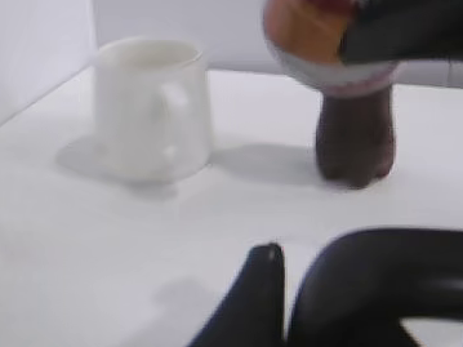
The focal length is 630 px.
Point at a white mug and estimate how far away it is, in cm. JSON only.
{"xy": [154, 129], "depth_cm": 44.4}
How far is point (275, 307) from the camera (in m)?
0.09
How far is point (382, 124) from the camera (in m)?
0.45
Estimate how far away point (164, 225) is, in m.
0.42
